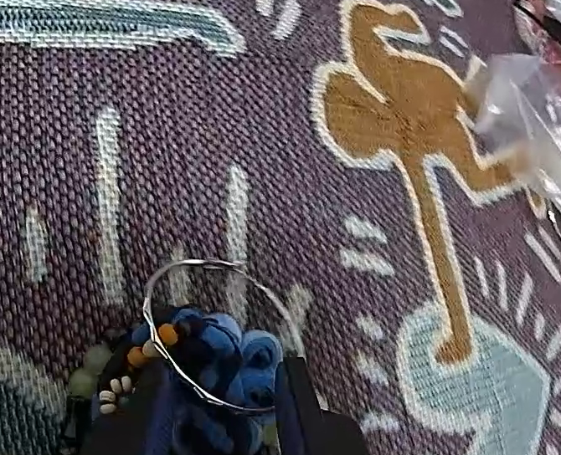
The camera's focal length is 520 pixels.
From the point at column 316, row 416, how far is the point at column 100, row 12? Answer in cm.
~15 cm
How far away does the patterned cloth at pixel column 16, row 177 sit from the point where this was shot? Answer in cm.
~13 cm
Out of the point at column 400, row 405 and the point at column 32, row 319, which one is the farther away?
The point at column 400, row 405
